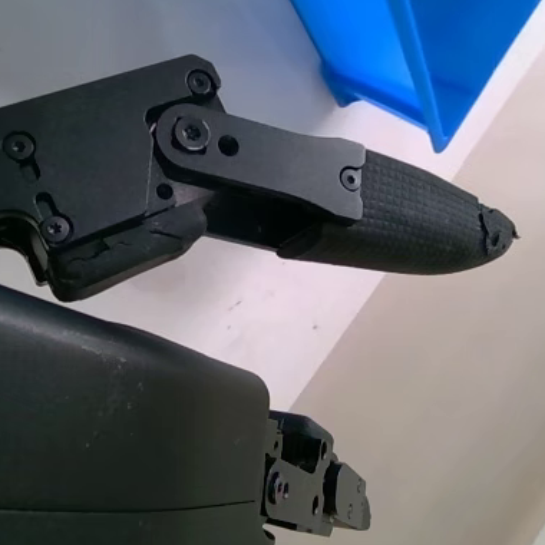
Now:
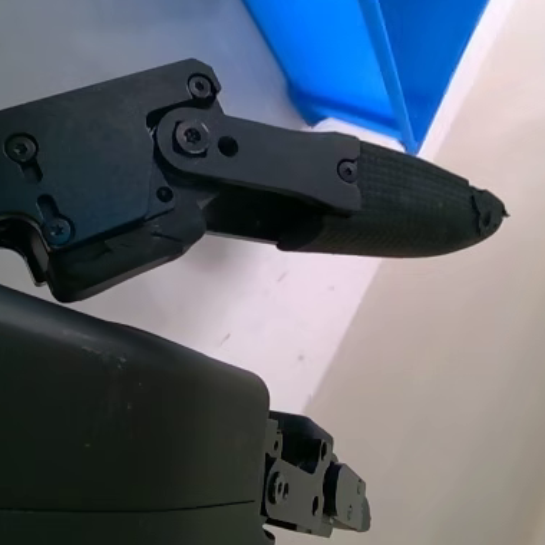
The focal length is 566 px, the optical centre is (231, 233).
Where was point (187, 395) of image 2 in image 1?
on the gripper
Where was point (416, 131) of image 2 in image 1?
[447, 124]
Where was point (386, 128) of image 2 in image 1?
[415, 119]
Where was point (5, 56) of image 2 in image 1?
[27, 35]
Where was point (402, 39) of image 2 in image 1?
[448, 23]
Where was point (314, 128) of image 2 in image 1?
[347, 107]
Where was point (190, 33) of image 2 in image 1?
[219, 12]
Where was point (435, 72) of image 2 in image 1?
[477, 62]
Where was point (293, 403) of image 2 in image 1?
[301, 369]
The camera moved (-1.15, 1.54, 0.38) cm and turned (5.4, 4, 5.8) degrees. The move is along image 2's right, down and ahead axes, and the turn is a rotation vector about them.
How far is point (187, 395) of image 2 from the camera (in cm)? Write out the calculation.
In image 1: it moves with the camera, so can't triangulate
Depth ≈ 7.6 cm
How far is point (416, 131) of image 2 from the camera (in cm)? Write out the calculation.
In image 1: (447, 124)
Lens distortion: small
Without the rotation = (447, 124) rotated by (-5.4, -4, -5.8) degrees = (391, 162)
Disparity in y = 162 - 131 = 31 px
Pixels from centre = 162 - 233 = -71 px
Depth = (focal length · move down - pixels from centre · move ahead) / disparity = (566 · 1.54 - (-71) · 0.38) / 31 = (871.64 - (-26.98)) / 31 = 898.62 / 31 = 29.0 cm
